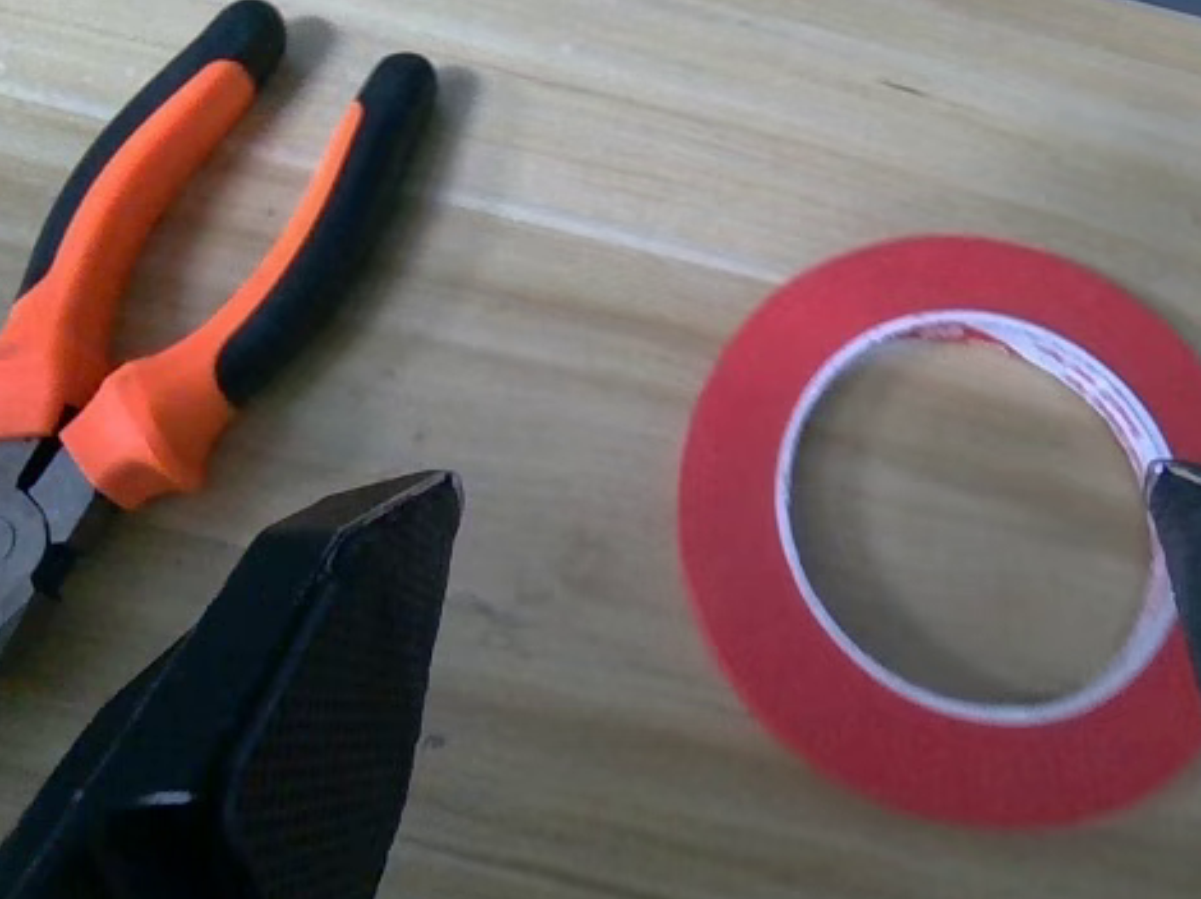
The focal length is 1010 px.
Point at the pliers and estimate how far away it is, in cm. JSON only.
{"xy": [80, 440], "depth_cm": 16.4}
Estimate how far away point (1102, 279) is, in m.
0.210
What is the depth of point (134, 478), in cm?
16.6
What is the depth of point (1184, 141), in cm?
23.9
